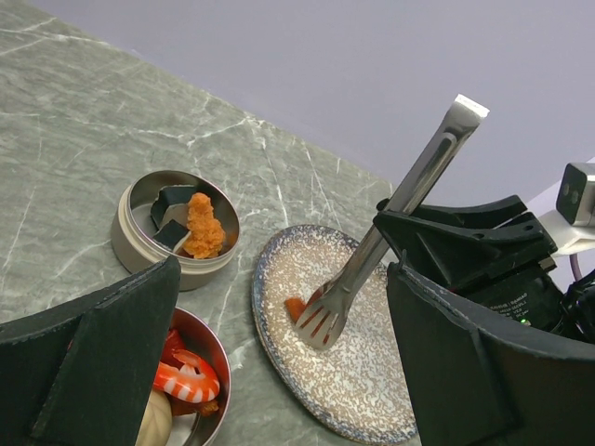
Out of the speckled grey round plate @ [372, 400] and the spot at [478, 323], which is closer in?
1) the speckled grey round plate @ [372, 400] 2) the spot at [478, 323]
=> 2)
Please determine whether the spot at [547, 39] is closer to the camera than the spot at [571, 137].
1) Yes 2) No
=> 1)
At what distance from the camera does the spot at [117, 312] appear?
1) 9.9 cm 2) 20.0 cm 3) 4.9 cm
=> 1)
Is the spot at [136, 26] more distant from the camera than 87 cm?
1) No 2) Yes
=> 1)
